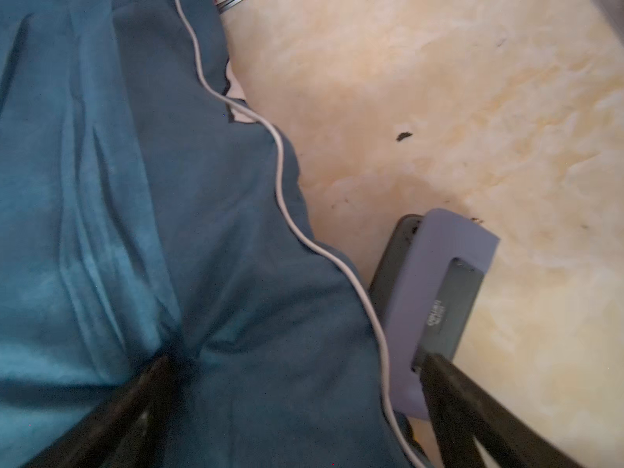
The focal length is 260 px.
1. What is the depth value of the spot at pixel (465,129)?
193 millimeters
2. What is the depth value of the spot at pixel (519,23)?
199 millimeters
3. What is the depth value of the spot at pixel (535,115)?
185 millimeters
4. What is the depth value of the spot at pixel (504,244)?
174 millimeters
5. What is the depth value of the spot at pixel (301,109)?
226 millimeters
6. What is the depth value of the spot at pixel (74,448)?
53 millimeters
